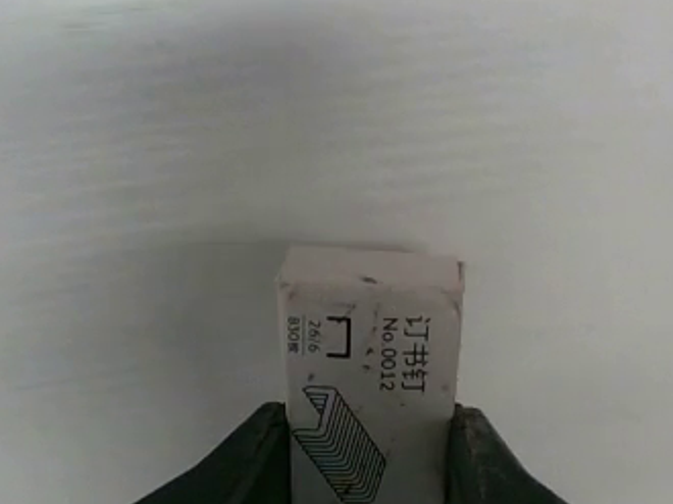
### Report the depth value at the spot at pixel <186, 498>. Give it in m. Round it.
0.10 m.

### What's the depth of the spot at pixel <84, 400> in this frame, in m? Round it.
0.17 m.

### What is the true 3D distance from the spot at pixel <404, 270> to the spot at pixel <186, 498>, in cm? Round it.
6 cm.

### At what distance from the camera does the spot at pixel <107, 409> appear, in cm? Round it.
17 cm.

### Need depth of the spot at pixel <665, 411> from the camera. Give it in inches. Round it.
7 in.

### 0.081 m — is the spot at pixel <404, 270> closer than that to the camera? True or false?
False.

